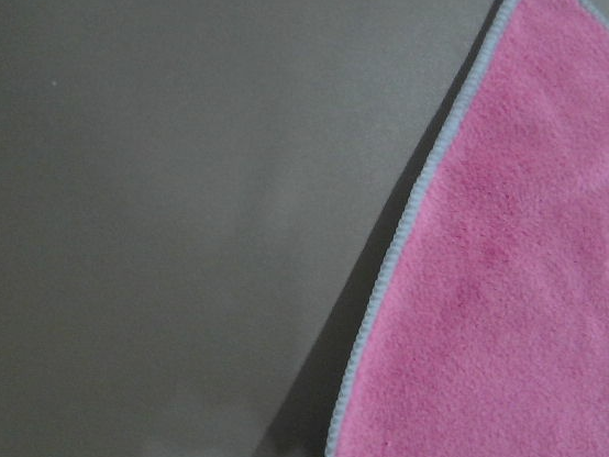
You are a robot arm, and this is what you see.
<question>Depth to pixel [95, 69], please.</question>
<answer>Maybe 15 centimeters.</answer>
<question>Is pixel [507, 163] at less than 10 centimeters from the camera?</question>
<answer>no</answer>
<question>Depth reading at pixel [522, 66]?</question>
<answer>It's roughly 22 centimeters from the lens.</answer>
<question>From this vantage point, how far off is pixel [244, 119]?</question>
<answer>17 centimeters or so.</answer>
